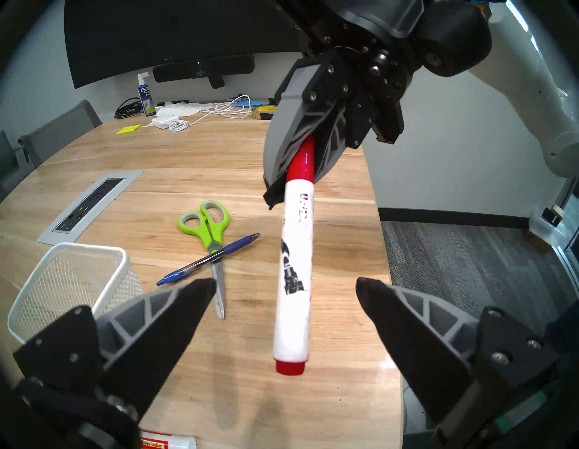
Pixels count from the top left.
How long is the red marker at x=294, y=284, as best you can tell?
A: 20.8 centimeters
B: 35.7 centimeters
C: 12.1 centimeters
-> C: 12.1 centimeters
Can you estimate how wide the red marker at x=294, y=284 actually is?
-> 1.6 centimeters
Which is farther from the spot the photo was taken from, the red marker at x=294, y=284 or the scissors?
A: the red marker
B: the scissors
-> B: the scissors
